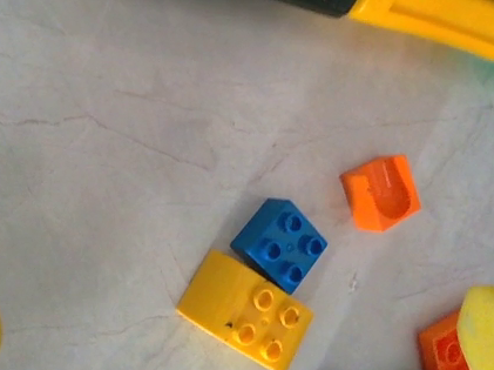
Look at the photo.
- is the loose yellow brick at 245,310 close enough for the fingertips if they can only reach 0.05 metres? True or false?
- false
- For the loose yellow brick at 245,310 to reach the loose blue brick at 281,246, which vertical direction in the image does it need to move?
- up
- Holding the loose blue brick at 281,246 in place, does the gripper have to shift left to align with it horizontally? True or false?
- false
